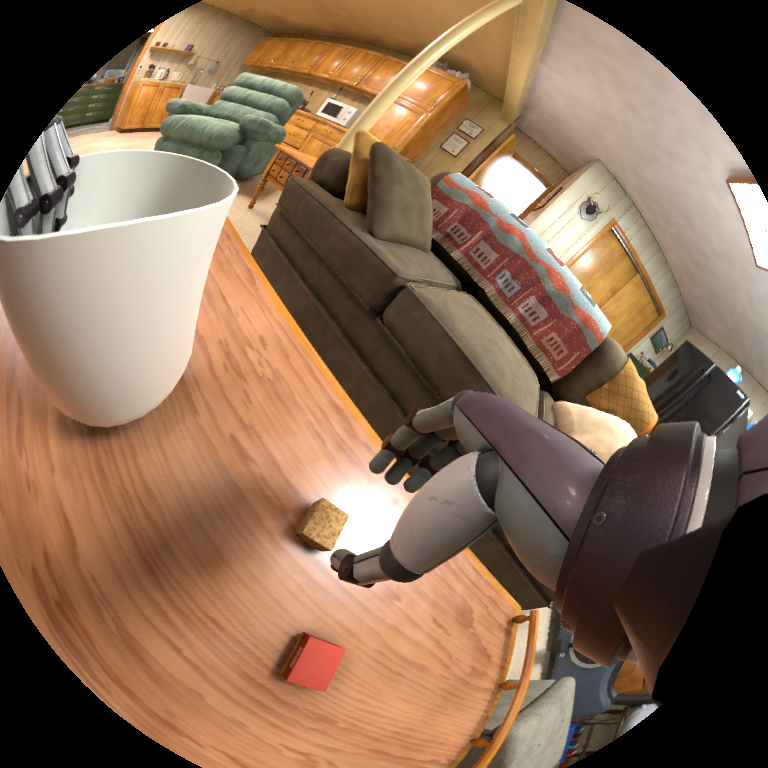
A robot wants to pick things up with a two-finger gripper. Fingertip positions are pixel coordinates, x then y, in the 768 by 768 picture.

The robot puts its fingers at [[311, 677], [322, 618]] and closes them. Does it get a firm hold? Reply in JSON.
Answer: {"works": false, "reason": "finger_hits_object"}

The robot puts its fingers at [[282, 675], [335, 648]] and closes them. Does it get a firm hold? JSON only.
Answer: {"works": false, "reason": "finger_hits_object"}

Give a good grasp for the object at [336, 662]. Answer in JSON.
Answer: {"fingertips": [[281, 649], [338, 669]]}

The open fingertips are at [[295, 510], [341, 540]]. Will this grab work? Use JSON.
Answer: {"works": true}

